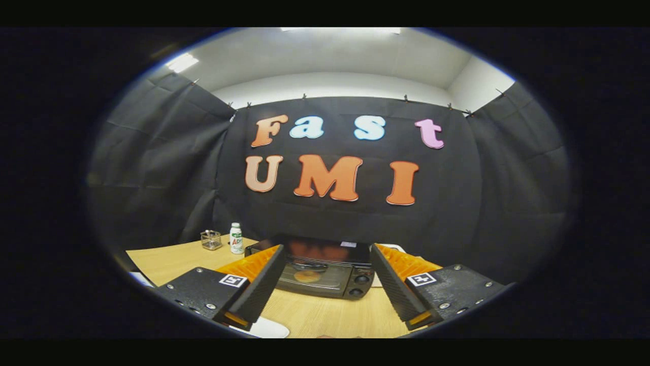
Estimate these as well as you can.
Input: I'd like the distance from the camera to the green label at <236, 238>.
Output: That's 58.9 centimeters.
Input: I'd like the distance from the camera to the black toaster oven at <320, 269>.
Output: That's 35.5 centimeters.
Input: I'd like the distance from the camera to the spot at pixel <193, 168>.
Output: That's 85.0 centimeters.
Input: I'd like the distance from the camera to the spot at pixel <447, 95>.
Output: That's 151.0 centimeters.
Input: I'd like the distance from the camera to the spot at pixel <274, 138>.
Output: That's 100.9 centimeters.
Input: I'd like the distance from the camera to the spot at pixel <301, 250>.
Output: That's 41.4 centimeters.
